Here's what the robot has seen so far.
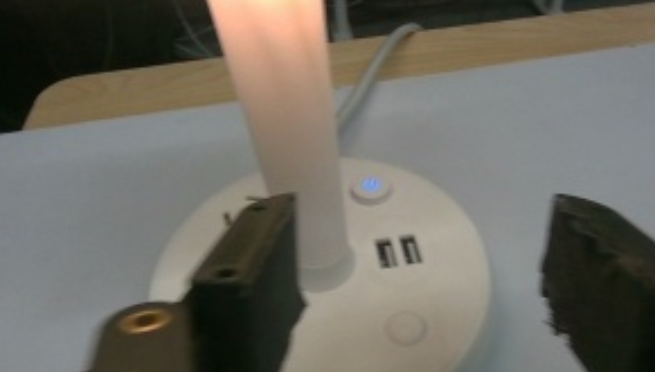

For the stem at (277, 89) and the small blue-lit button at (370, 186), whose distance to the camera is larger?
That would be the small blue-lit button.

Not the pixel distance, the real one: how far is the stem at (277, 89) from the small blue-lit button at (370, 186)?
Estimated: 3.4 inches.

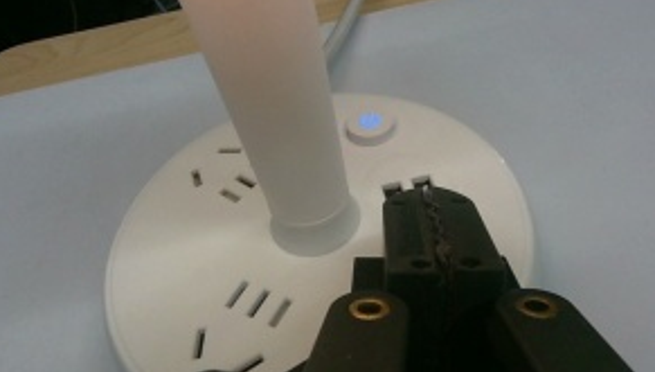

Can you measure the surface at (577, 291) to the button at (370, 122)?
Best guess: 3.2 inches.

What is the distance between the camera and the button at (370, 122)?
Estimated at 6.1 inches.

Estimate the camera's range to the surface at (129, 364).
Approximately 4.6 inches.

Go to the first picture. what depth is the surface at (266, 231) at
Around 3.6 inches.

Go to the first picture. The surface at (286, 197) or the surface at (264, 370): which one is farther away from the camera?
The surface at (286, 197) is the farther one.

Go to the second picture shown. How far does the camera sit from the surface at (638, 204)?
The camera is 6.1 inches from the surface at (638, 204).

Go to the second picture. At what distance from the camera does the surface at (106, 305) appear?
Close to 5.1 inches.

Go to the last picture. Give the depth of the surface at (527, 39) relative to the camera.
Close to 9.0 inches.

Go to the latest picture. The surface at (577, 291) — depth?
5.4 inches or so.

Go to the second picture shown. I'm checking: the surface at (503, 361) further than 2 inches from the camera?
yep

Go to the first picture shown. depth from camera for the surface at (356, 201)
It's about 7.4 inches away.

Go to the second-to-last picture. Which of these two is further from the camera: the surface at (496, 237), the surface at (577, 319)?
The surface at (496, 237), it's more distant.

